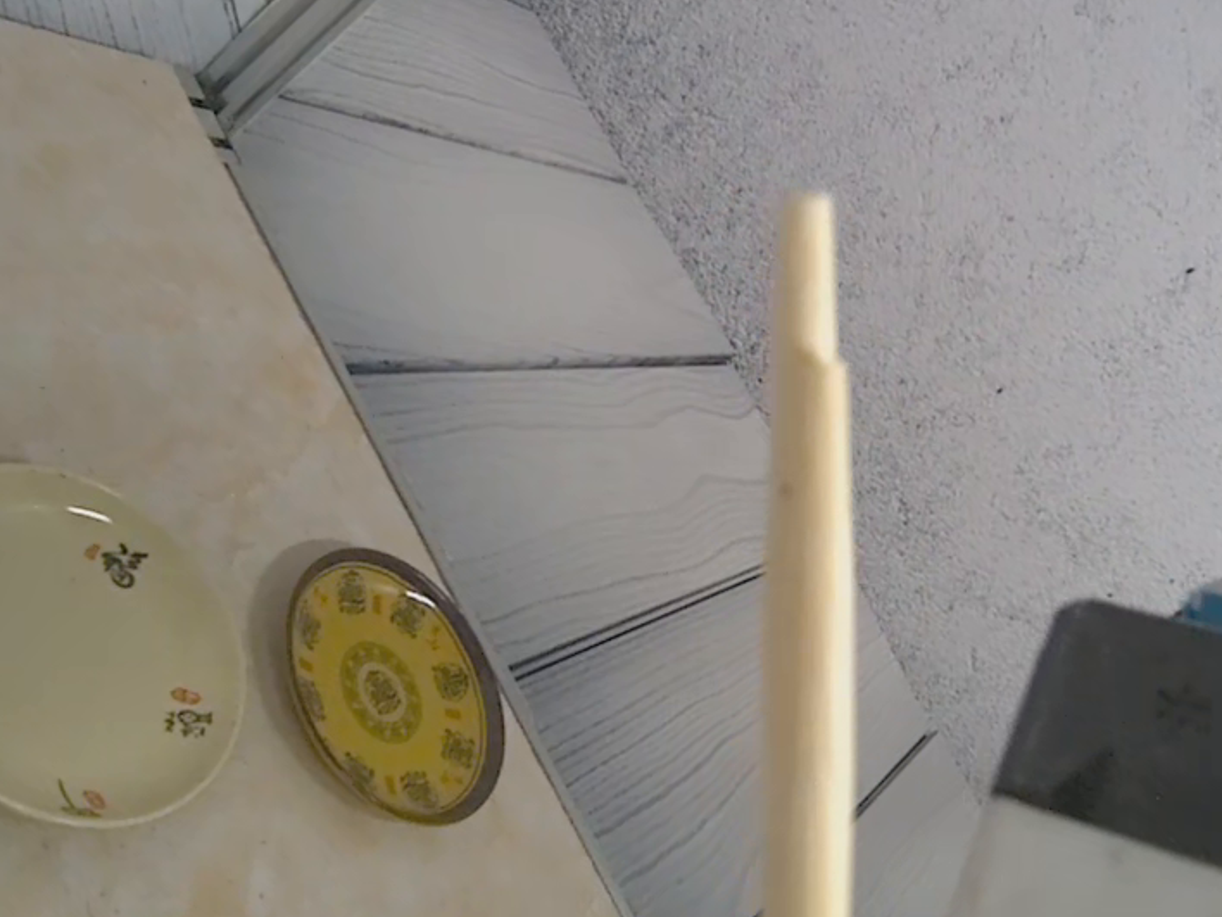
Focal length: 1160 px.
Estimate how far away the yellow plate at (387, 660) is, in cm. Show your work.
Real size ≈ 14.5 cm
Opposite edges: (345, 551), (441, 823)
Apparent size = √((441 - 345)² + (823 - 551)²) = 288 px
Distance from the camera = focal length · real size / apparent size = 1160 · 14.5 / 288 = 58.4 cm
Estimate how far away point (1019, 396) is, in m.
0.682
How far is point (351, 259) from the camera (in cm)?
78.7
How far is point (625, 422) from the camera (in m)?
0.749
